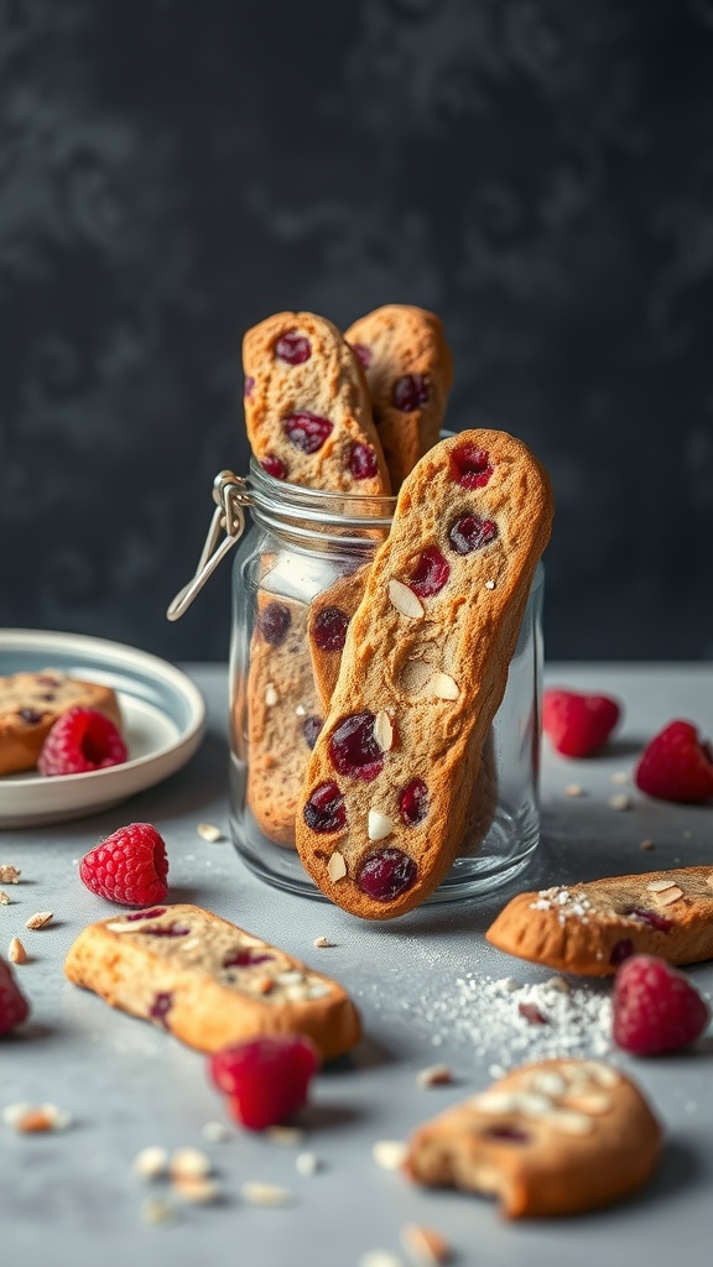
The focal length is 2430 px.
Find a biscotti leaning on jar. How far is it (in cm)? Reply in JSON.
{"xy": [422, 673], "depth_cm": 64.6}
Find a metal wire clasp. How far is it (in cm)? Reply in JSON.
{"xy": [213, 545], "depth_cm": 73.1}
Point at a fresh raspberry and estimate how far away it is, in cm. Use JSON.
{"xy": [265, 1077], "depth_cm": 55.4}
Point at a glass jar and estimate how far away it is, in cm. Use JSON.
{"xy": [291, 704], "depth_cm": 68.2}
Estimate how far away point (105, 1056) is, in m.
0.590
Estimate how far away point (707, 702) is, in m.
0.847
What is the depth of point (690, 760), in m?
0.753
